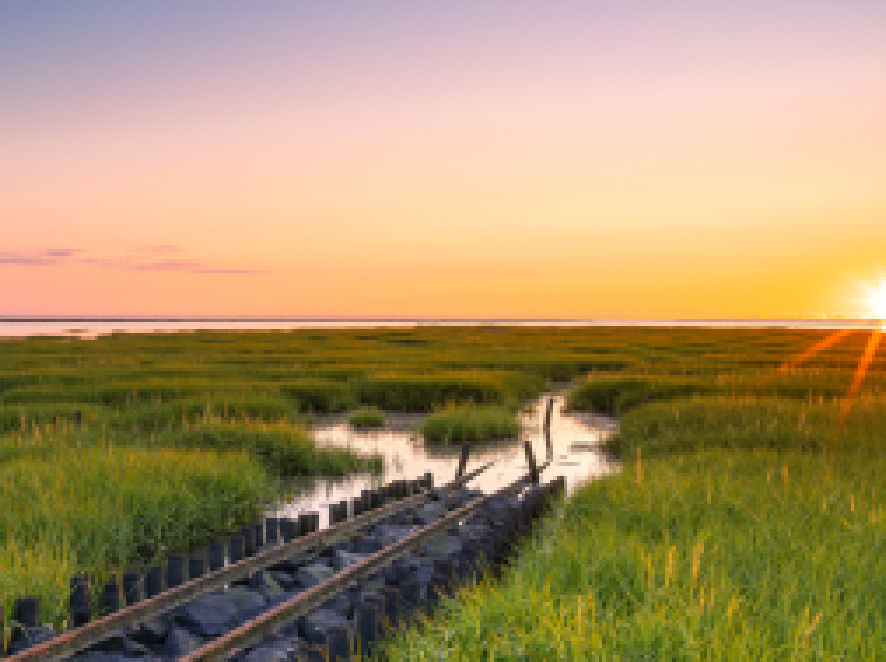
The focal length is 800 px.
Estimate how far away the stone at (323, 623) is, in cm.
564.8
